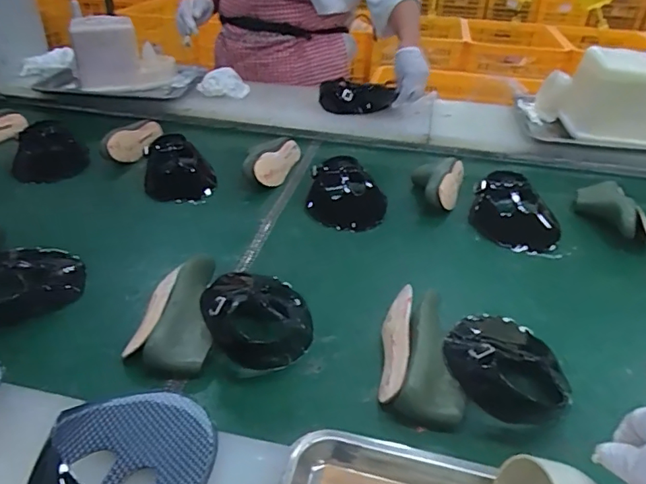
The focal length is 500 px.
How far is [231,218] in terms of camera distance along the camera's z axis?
2.948 feet

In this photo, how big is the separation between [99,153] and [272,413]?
2.582 ft

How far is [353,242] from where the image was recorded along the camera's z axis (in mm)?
847

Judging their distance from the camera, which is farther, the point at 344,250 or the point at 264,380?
the point at 344,250

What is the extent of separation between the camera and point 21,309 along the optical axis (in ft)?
2.16

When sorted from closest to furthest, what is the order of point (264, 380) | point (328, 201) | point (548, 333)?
point (264, 380) < point (548, 333) < point (328, 201)

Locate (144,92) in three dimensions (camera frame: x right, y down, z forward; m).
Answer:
(-0.481, -0.402, 1.345)

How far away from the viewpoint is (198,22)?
52.79 inches

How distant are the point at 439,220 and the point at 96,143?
0.74 meters

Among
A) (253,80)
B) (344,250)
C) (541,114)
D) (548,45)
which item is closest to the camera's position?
(344,250)

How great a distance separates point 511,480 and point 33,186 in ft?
3.36

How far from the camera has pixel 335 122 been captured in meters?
1.24

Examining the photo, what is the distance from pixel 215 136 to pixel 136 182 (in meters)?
0.33

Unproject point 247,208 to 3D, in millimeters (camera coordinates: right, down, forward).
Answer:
(-140, -63, 933)

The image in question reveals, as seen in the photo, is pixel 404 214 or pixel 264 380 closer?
pixel 264 380

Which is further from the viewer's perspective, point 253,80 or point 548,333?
point 253,80

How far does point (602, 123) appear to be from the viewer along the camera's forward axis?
112.9 cm

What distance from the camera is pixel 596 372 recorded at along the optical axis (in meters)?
0.64

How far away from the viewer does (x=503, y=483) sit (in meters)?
0.40

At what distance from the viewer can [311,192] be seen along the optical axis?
3.079 feet

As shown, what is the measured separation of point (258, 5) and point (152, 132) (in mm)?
436

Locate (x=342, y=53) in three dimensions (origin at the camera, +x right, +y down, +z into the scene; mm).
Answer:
(54, -518, 1389)

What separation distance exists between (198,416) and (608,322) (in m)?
0.57
